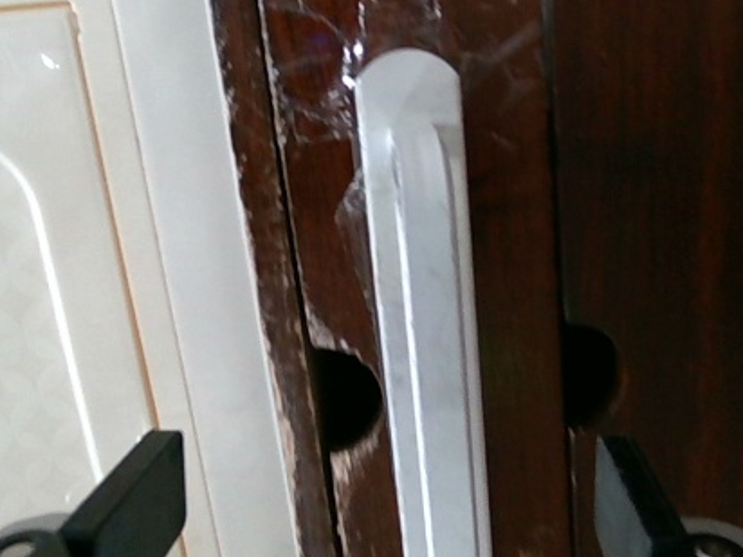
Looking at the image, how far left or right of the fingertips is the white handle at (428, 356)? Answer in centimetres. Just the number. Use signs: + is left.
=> -1.0
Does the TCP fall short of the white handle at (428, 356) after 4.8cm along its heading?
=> no
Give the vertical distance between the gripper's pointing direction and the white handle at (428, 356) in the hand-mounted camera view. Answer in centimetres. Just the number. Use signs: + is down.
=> -0.3
